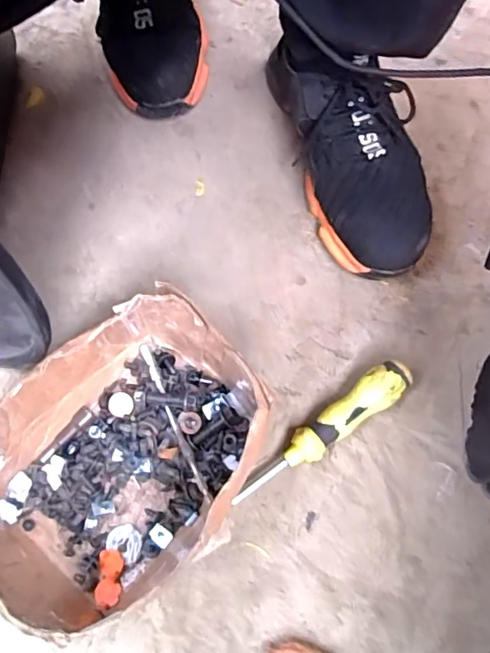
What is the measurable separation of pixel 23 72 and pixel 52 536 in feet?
1.50

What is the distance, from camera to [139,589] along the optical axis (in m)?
0.37

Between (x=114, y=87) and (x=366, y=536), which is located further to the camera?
(x=114, y=87)

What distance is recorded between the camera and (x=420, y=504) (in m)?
0.40

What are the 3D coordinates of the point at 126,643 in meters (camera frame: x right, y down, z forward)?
(-0.086, 0.230, 0.367)

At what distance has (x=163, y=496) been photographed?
0.40 meters

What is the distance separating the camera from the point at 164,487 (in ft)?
1.31

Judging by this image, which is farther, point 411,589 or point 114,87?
point 114,87

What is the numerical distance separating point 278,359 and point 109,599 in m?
0.23

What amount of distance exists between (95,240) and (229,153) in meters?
0.16

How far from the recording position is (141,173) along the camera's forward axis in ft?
1.66

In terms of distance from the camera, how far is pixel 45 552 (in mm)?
382

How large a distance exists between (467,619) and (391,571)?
0.06 metres

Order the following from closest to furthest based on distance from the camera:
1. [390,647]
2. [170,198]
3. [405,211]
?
[390,647]
[405,211]
[170,198]

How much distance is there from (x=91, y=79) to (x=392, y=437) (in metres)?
0.46

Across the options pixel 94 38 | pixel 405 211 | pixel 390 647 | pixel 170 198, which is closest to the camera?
pixel 390 647

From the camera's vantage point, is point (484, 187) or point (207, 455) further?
point (484, 187)

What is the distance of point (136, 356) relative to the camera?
43.4cm

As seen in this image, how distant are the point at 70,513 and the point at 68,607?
64mm

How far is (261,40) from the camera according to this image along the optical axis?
563 mm

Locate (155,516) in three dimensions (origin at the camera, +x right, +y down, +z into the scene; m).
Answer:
(-0.069, 0.146, 0.392)

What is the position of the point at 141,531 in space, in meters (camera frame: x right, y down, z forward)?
(-0.079, 0.156, 0.388)

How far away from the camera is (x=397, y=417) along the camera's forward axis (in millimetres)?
426
